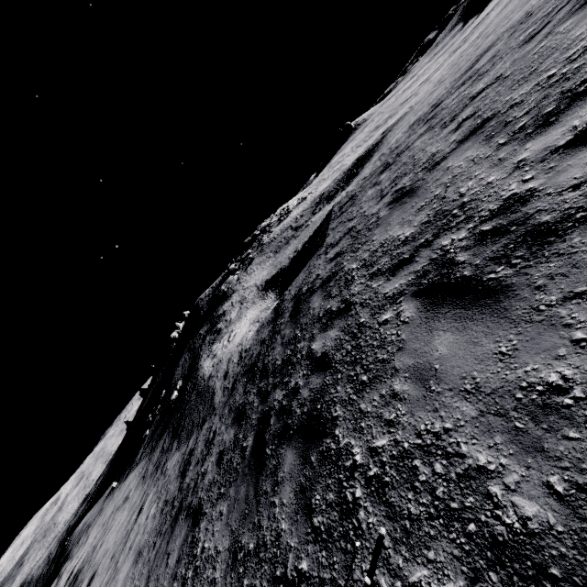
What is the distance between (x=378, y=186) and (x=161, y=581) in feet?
35.8

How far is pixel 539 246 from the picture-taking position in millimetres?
2447

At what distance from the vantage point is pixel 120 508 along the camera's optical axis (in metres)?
16.4

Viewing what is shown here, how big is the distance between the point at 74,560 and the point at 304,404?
24158 mm

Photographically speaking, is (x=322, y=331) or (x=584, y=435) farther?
(x=322, y=331)

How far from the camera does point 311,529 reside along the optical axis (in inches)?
113

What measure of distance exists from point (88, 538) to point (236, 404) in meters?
20.7

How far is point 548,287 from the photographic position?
215 cm

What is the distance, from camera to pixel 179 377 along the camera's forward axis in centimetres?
2869

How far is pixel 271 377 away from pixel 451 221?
4.94 m

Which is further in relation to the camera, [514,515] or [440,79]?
[440,79]

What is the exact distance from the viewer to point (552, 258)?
2.27 m

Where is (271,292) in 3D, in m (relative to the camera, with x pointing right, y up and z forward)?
(-1.63, 0.10, 21.30)

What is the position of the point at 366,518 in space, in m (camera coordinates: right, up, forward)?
(0.59, -1.81, 2.36)

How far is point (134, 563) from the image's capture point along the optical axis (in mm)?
8070

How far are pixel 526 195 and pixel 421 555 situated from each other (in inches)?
129

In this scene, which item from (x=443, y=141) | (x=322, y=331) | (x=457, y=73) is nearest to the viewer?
(x=322, y=331)

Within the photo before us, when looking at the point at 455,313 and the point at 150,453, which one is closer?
the point at 455,313

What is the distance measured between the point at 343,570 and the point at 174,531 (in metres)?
6.33

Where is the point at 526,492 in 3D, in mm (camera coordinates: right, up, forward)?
(1238, -1053, 1557)

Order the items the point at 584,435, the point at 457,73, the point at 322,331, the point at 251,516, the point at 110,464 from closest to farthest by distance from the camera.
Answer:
the point at 584,435 → the point at 251,516 → the point at 322,331 → the point at 457,73 → the point at 110,464

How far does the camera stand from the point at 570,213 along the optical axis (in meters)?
2.39

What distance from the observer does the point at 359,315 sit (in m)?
4.55
